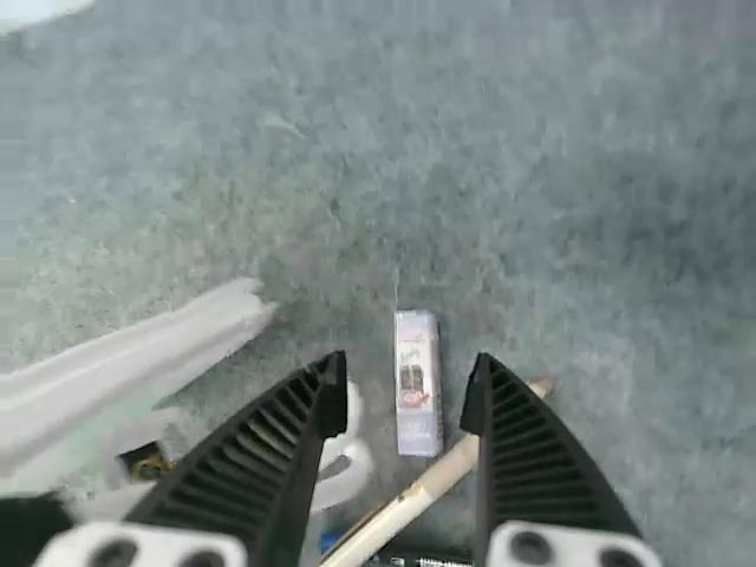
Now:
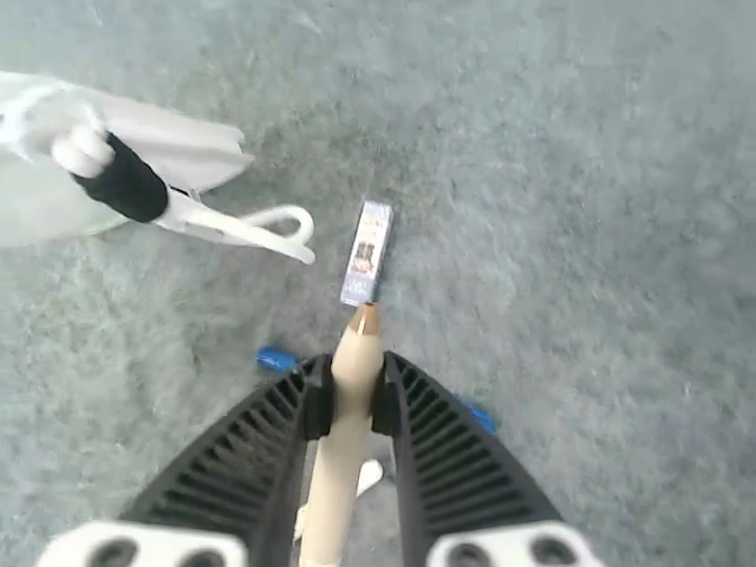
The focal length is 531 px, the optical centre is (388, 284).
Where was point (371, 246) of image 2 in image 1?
[417, 370]
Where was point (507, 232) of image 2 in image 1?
[596, 298]
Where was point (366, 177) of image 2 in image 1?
[393, 282]
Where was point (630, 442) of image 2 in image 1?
out of view
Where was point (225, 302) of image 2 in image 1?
hidden
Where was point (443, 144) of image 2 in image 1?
[474, 208]
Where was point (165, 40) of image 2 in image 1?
[140, 197]
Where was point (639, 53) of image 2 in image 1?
[693, 5]
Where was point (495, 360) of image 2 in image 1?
[643, 488]
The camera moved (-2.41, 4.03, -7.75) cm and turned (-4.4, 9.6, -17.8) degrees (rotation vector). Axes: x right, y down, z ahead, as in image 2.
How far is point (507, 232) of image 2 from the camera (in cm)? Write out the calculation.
Same point in image 1: (596, 298)
Lens distortion: small
Corrected for the turn = (596, 298) rotated by (4.4, -9.6, 17.8) degrees = (492, 305)
Shift in y = 305 - 232 = 73 px
Pixels from centre = 305 - 284 = 21 px
Depth = (focal length * move down - pixels from centre * move ahead) / shift = (531 * 4.03 - 21 * (-7.75)) / 73 = (2139.93 - (-162.75)) / 73 = 2302.68 / 73 = 31.5 cm
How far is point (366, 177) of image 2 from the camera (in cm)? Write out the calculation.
Same point in image 1: (393, 282)
Lens distortion: small
Corrected for the turn = (393, 282) rotated by (4.4, -9.6, 17.8) degrees = (311, 229)
Shift in x = 311 - 366 = -55 px
Pixels from centre = 311 - 388 = -77 px
Depth = (focal length * move right - pixels from centre * move ahead) / shift = (531 * (-2.41) - (-77) * (-7.75)) / (-55) = (-1279.71 - 596.75) / (-55) = -1876.46 / (-55) = 34.1 cm
